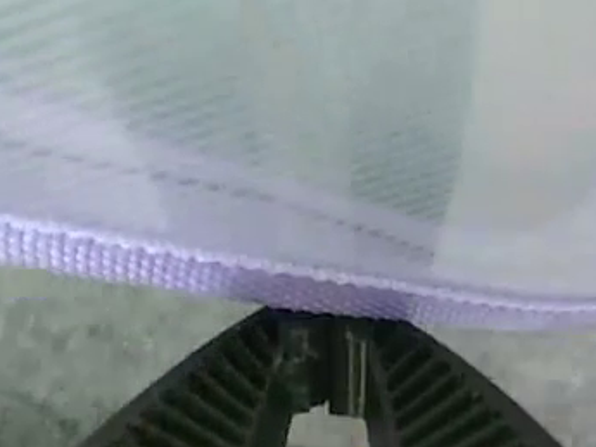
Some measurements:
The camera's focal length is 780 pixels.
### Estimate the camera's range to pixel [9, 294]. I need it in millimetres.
156

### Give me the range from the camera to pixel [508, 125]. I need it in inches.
4.4

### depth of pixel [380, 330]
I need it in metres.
0.122

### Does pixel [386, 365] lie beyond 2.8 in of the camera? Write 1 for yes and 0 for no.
1

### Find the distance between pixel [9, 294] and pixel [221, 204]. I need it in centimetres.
5.5

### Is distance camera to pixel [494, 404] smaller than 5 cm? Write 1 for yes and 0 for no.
0

